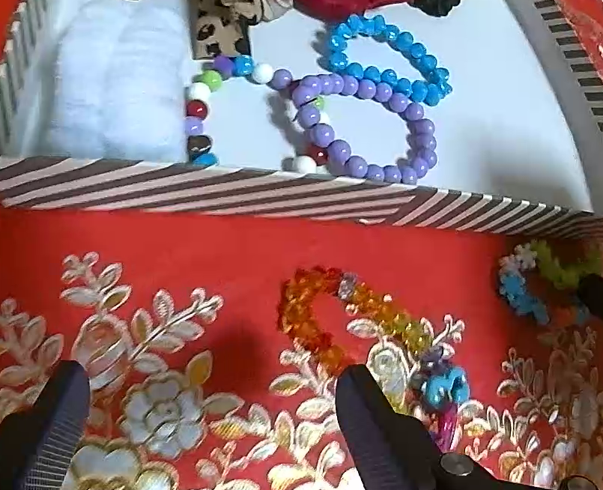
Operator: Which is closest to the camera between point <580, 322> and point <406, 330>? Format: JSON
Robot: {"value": "point <406, 330>"}
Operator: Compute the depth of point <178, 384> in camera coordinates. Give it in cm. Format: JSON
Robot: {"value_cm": 14.4}
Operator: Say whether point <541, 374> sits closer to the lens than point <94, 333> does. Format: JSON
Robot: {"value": false}
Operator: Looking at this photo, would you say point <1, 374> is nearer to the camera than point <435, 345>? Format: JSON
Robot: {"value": true}
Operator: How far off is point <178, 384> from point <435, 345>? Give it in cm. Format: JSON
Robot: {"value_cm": 10.0}
